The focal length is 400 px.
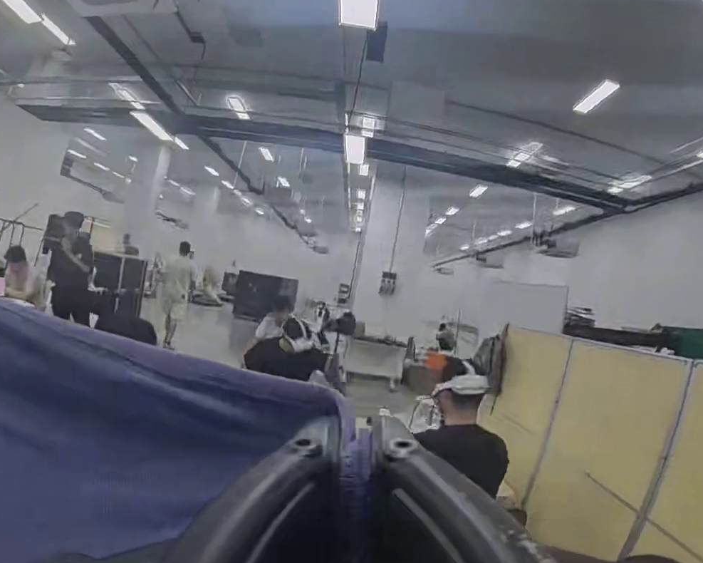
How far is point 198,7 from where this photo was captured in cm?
500.6

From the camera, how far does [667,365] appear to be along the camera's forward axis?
1345mm

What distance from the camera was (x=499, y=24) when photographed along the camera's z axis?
14.777ft

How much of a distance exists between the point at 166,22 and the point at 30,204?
145.90 inches

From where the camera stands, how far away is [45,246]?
4.369 m

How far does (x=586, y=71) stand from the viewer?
4937 millimetres

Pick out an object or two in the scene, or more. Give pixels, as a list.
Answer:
- shirt (16, 445)

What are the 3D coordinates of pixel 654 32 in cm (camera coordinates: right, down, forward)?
(392.6, -314.5, 355.1)

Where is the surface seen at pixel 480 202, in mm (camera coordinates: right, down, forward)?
(2572, -1564, 7677)

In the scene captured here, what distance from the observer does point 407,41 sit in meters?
5.399

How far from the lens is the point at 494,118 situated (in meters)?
6.959

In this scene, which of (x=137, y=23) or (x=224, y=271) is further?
(x=224, y=271)

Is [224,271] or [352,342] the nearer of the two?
[352,342]

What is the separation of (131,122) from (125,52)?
2.717 metres

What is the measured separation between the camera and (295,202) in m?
7.791

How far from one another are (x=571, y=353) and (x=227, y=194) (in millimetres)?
7237

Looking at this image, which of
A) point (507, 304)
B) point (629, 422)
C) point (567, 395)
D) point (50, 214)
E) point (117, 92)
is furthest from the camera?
point (117, 92)

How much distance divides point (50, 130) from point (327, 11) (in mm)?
4691
